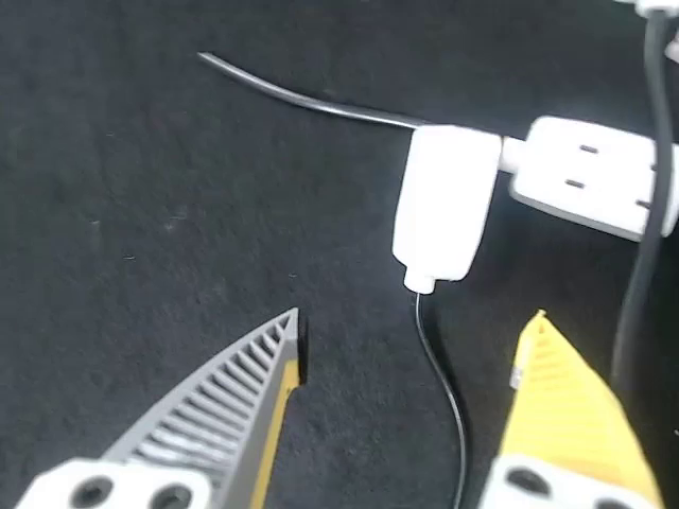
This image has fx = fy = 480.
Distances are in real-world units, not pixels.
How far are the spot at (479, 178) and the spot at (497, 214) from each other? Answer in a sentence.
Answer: The spot at (479, 178) and the spot at (497, 214) sit about 1.2 in from each other.
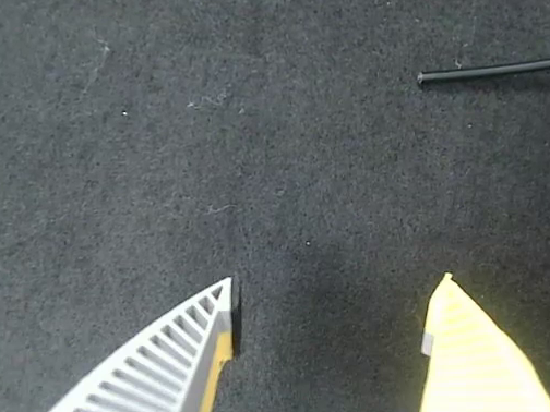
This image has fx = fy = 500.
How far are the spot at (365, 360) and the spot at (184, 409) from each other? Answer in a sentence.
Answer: The spot at (365, 360) and the spot at (184, 409) sit about 3.2 in from each other.
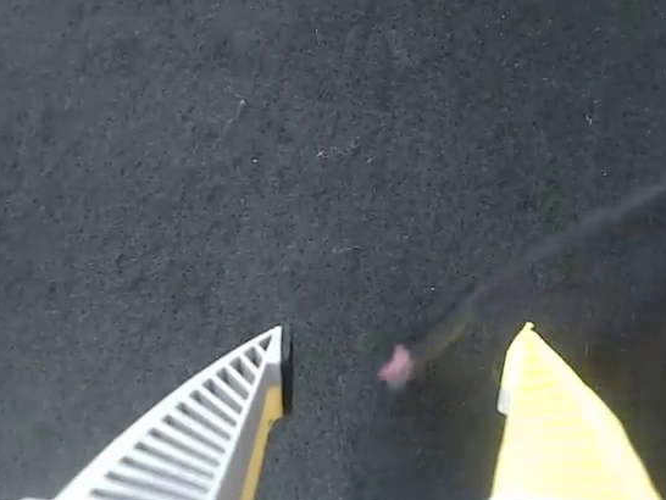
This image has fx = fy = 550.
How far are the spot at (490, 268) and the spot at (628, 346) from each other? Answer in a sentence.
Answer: The spot at (490, 268) and the spot at (628, 346) sit about 1.7 in from each other.
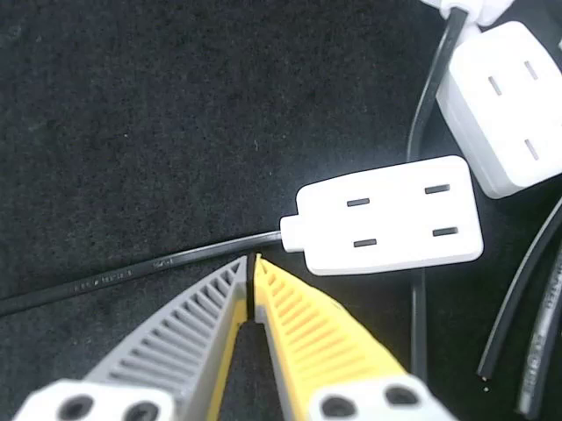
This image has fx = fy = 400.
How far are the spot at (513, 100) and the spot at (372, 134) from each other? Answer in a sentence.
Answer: The spot at (513, 100) and the spot at (372, 134) sit about 1.6 in from each other.
